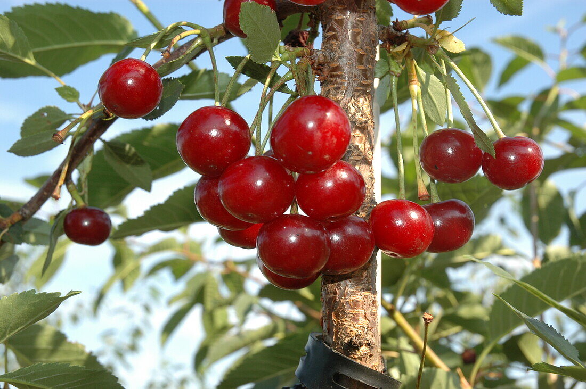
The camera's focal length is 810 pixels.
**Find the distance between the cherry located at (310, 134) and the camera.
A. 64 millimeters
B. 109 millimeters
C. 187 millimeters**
C.

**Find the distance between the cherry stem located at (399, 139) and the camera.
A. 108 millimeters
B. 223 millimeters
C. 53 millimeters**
B.

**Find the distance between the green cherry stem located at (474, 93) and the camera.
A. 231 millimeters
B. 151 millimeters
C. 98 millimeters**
A.

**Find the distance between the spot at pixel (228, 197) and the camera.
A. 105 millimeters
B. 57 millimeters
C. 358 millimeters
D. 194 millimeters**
D.

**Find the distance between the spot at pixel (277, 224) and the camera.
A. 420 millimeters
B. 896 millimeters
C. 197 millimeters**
C.

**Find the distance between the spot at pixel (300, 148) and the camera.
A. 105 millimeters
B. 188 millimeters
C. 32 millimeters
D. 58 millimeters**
B.

